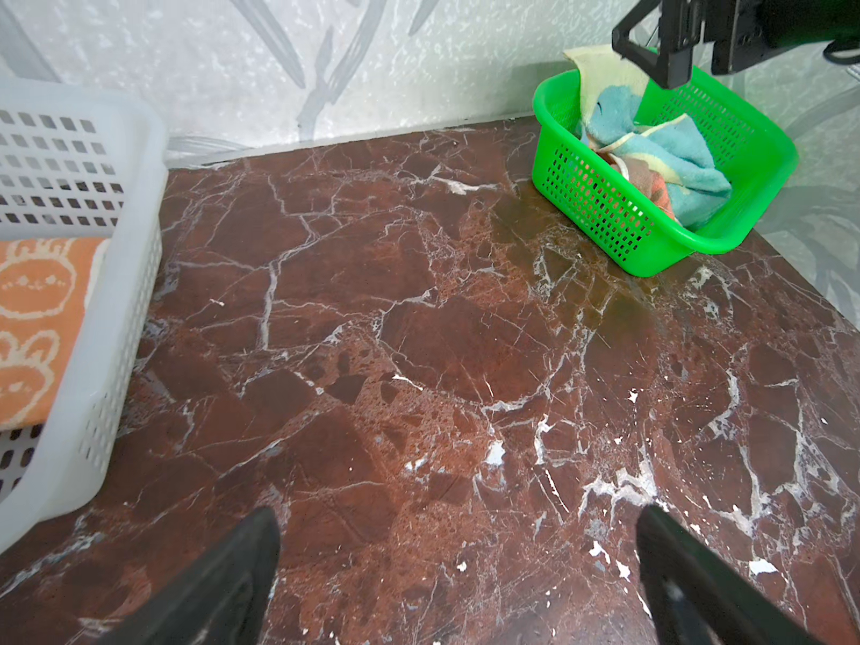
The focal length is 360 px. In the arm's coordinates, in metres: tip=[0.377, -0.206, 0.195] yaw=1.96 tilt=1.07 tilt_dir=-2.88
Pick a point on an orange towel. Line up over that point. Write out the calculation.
Orange towel: at (42, 287)
Where the gripper would land: (391, 562)
Error right in the picture ≈ -0.259 m
Error up in the picture ≈ 0.152 m
Picture right, in the arm's axes = (cos(yaw), sin(yaw)) = (cos(1.96), sin(1.96)) = (-0.379, 0.925)
Picture up, in the arm's axes = (-sin(yaw), cos(yaw)) = (-0.925, -0.379)
Move = error right * picture right + error up * picture up = -0.259 * (-0.379, 0.925) + 0.152 * (-0.925, -0.379) = (-0.042, -0.297) m
Target = tip + move = (0.377, -0.206) + (-0.042, -0.297) = (0.335, -0.503) m
Distance to move = sqrt((-0.042)^2 + (-0.297)^2) = 0.300 m
Already lined up (within 0.02 m)? 0.300 >= 0.02, so no
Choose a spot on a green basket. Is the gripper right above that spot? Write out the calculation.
Green basket: at (615, 213)
Where the gripper would land: (391, 562)
Error right in the picture ≈ 0.206 m
Error up in the picture ≈ 0.297 m
Picture right, in the arm's axes = (cos(yaw), sin(yaw)) = (cos(1.96), sin(1.96)) = (-0.379, 0.925)
Picture up, in the arm's axes = (-sin(yaw), cos(yaw)) = (-0.925, -0.379)
Move = error right * picture right + error up * picture up = 0.206 * (-0.379, 0.925) + 0.297 * (-0.925, -0.379) = (-0.353, 0.078) m
Target = tip + move = (0.377, -0.206) + (-0.353, 0.078) = (0.024, -0.128) m
Distance to move = sqrt((-0.353)^2 + 0.078^2) = 0.362 m
Lined up (within 0.02 m)? 0.362 >= 0.02, so no
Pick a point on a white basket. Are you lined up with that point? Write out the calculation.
White basket: at (52, 153)
Where the gripper would land: (391, 562)
Error right in the picture ≈ -0.262 m
Error up in the picture ≈ 0.223 m
Picture right, in the arm's axes = (cos(yaw), sin(yaw)) = (cos(1.96), sin(1.96)) = (-0.379, 0.925)
Picture up, in the arm's axes = (-sin(yaw), cos(yaw)) = (-0.925, -0.379)
Move = error right * picture right + error up * picture up = -0.262 * (-0.379, 0.925) + 0.223 * (-0.925, -0.379) = (-0.107, -0.327) m
Target = tip + move = (0.377, -0.206) + (-0.107, -0.327) = (0.270, -0.533) m
Distance to move = sqrt((-0.107)^2 + (-0.327)^2) = 0.344 m
Lined up (within 0.02 m)? 0.344 >= 0.02, so no
